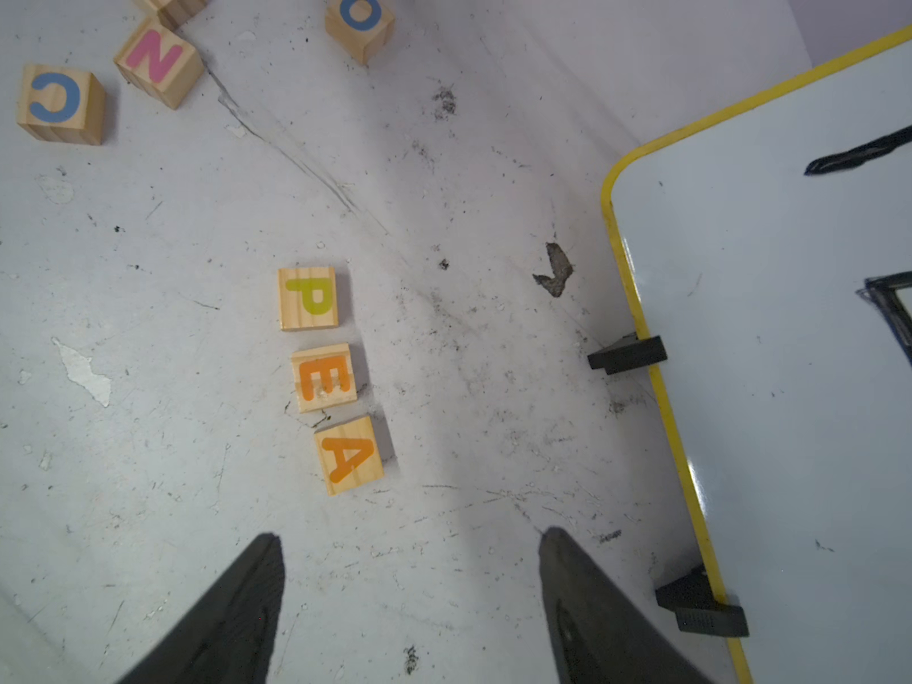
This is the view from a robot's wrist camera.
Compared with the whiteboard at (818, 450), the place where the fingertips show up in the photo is lower.
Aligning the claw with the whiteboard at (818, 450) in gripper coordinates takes 0.201 m to the right and 0.044 m down.
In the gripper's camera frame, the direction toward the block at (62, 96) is up.
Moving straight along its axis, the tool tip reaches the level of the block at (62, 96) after 0.154 m.
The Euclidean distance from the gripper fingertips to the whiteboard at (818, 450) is 0.222 m.
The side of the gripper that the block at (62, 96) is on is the left.
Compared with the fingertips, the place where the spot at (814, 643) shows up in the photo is lower.
